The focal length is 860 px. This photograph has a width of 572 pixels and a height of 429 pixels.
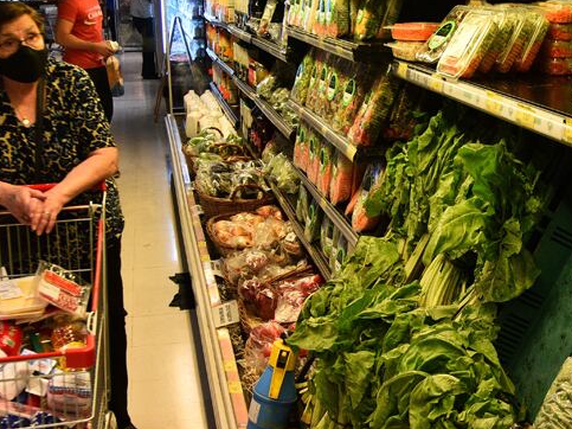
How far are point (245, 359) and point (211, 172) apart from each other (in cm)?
205

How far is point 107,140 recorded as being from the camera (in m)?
3.04

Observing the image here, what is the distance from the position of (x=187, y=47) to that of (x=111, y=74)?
4.03 ft

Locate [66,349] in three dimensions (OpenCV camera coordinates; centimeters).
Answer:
(-53, 33, 221)

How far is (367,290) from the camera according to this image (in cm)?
245

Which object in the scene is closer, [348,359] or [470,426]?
[470,426]

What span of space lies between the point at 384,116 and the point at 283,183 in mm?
1753

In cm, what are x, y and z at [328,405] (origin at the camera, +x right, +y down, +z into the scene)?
(12, 54, 243)

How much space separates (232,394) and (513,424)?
1.73 metres

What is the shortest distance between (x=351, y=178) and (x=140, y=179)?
498 cm

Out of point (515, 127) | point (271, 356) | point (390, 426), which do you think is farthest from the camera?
point (271, 356)

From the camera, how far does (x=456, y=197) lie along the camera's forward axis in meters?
2.20

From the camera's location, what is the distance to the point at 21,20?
2.88 meters

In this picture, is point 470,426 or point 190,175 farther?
point 190,175

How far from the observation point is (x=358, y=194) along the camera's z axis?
3.32 metres

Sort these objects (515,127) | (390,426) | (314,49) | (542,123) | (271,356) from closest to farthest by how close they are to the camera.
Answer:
(542,123) < (390,426) < (515,127) < (271,356) < (314,49)

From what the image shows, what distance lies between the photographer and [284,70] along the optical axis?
5296 millimetres

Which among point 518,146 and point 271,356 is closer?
point 518,146

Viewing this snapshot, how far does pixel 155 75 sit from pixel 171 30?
6.64 metres

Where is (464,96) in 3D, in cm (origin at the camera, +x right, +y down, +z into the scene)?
(44, -29, 208)

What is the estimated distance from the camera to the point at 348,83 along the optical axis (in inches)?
139

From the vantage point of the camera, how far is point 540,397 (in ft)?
6.42

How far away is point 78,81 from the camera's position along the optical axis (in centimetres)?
309
